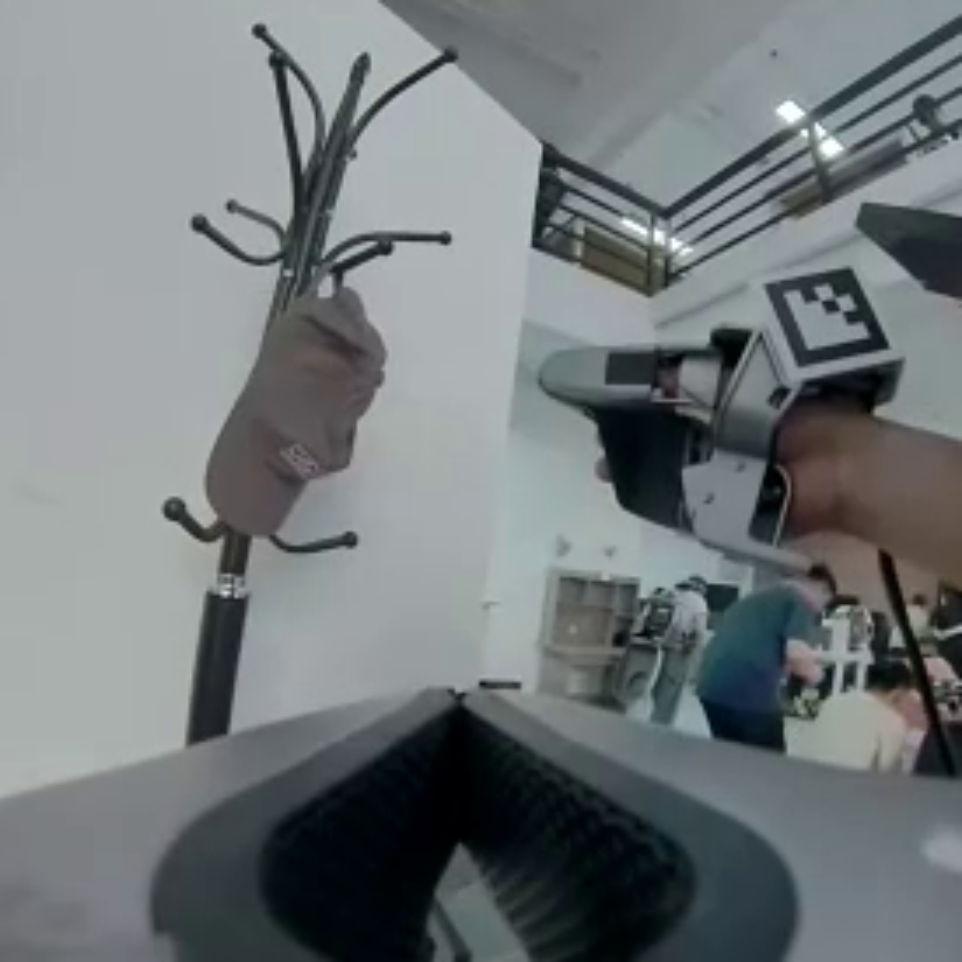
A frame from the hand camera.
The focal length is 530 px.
Input: the cap seen at <316, 372>, width
Output: 121mm.
Input: Need the cap seen at <316, 372>'s length.
Output: 269mm.
Input: Depth estimate for the cap seen at <316, 372>, please.
Output: 514mm.
